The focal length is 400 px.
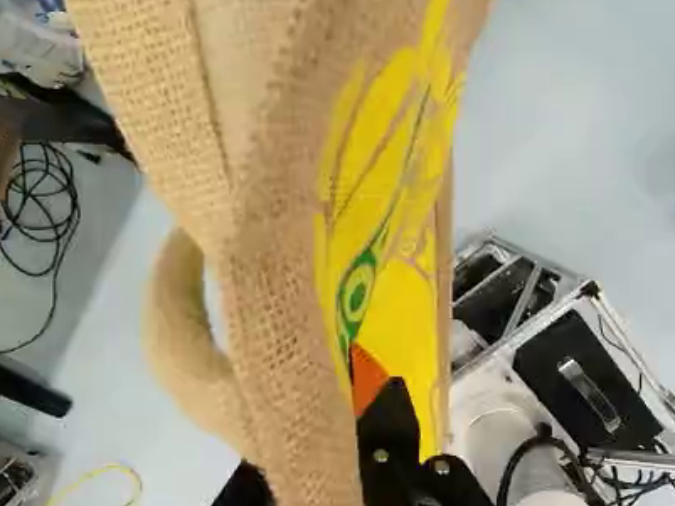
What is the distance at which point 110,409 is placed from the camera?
4.390ft

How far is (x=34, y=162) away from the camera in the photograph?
1170 mm

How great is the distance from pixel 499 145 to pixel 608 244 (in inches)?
17.03

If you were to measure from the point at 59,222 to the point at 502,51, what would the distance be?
1.31m

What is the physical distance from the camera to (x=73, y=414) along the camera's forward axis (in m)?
1.35

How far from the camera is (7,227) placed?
3.987 ft

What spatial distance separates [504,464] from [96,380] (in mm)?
1309

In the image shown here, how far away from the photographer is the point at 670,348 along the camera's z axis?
3.873 feet

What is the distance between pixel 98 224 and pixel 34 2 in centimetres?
53.6

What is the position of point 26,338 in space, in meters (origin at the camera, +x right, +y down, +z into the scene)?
(-1.003, 0.279, 1.297)

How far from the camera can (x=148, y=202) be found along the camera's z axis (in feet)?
3.88

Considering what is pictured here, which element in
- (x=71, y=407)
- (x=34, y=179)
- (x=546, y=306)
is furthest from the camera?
(x=71, y=407)

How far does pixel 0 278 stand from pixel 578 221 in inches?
68.02

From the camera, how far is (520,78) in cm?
107.0

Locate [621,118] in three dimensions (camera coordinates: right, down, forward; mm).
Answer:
(751, -353, 1070)

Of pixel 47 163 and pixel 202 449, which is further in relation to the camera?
pixel 202 449

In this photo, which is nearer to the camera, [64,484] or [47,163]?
[47,163]

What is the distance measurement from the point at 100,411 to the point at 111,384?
12.1cm

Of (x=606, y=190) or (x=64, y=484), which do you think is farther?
(x=64, y=484)

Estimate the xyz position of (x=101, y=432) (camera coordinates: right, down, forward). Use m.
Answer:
(-0.819, 0.628, 1.359)

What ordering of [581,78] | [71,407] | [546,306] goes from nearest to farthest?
[546,306], [581,78], [71,407]

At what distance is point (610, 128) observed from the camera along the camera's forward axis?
107.6 cm

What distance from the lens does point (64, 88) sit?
1087mm
